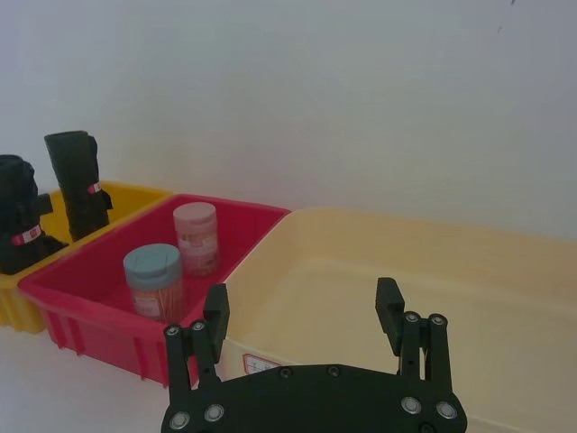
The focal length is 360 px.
Operator: I want to know how far point (517, 96) is from the camera. Give it in cm. Reply in plain English.
Robot: 37.9 cm or so.
Operator: Give the depth of point (88, 296) relative to the camera. Give it in cm. Reply in plain English.
Robot: Its depth is about 36.7 cm.
Operator: Point (77, 165) vs point (164, 283): is the first one nearer the camera? True or false?
Robot: False.
Operator: Camera distance of point (279, 23) (cm)? Reply in plain English.
Robot: It's 44.1 cm away.
